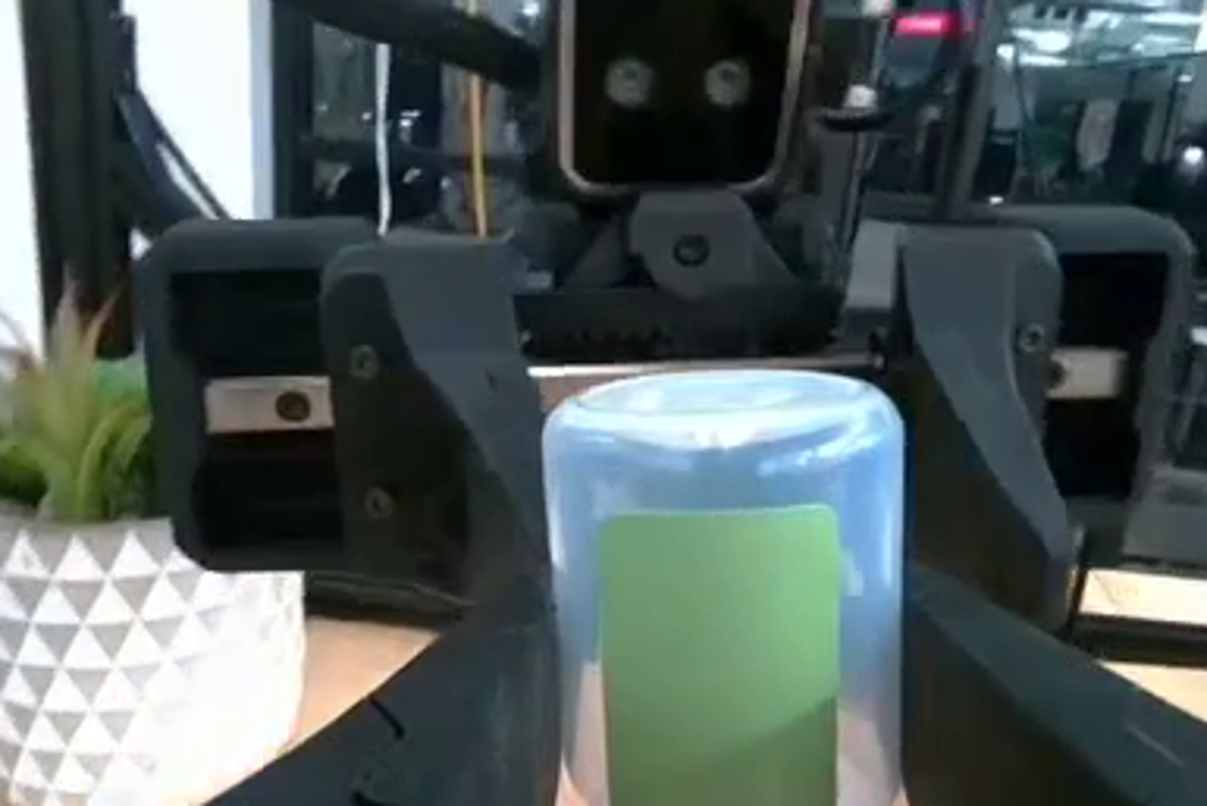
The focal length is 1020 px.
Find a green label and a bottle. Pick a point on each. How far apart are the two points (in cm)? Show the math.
Green label: pixel (722, 578), depth: about 8.8 cm
Bottle: pixel (722, 468), depth: about 8.9 cm
Difference in the image plane: about 1.0 cm
Depth difference = 8.9 - 8.8 = 0.1 cm
Total distance = sqrt(difference in the image plane^2 + depth difference^2) = sqrt(1.0^2 + 0.1^2) = 1.0 cm
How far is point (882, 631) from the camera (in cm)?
9.2
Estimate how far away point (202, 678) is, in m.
0.38
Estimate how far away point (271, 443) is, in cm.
18.1
